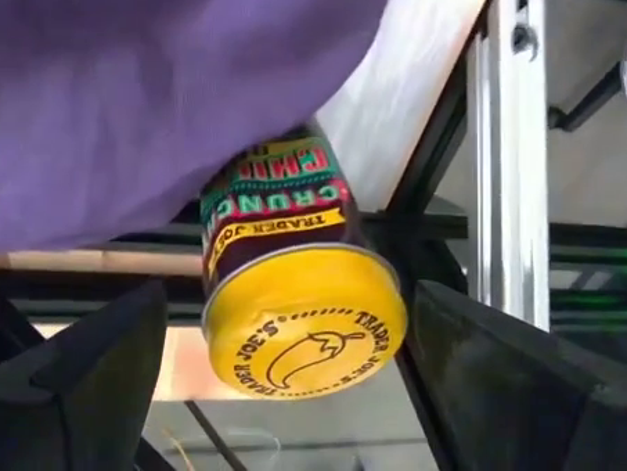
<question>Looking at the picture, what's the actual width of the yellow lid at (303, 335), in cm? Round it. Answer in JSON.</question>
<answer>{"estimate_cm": 5}</answer>
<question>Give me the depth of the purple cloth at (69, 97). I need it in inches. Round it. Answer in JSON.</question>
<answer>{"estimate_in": 4}</answer>
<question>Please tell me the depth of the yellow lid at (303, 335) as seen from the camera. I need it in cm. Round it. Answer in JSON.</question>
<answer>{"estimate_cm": 12}</answer>
